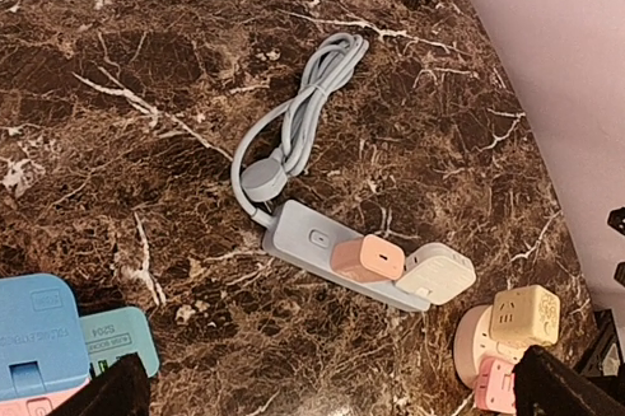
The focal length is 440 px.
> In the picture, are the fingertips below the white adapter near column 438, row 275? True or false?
true
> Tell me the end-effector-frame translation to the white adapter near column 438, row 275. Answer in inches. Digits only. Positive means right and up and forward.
(3.8, -6.2, 8.8)
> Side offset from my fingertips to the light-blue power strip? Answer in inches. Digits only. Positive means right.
-5.3
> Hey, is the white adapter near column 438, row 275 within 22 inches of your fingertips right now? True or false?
true
